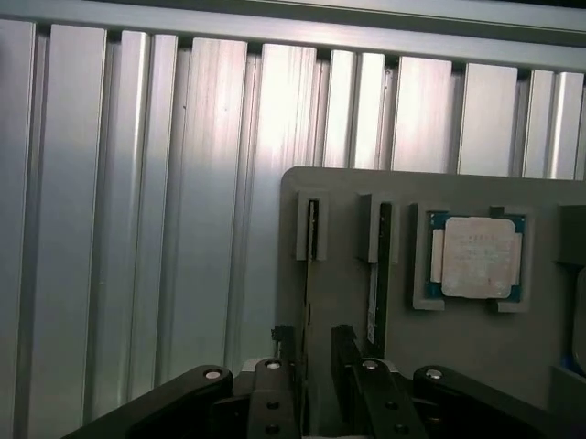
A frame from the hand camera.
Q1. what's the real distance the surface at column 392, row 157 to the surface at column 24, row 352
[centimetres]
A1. 23.9 cm

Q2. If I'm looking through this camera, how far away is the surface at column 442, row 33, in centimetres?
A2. 21.0 cm

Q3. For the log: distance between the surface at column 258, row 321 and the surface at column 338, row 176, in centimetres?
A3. 9.4 cm

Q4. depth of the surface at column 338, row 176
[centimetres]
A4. 20.3 cm

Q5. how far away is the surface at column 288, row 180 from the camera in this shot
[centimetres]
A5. 20.2 cm

